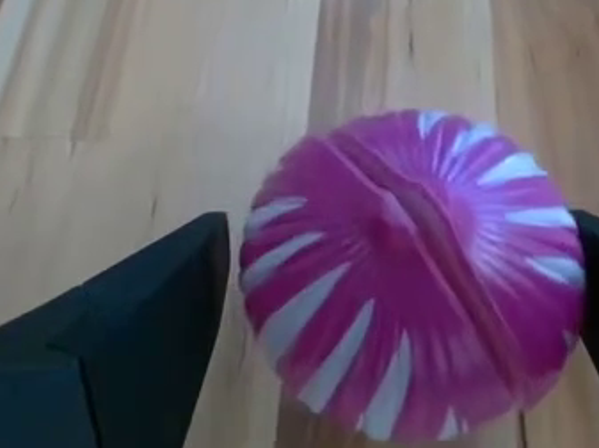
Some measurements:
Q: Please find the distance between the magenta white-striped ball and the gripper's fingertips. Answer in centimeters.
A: around 2.9 cm
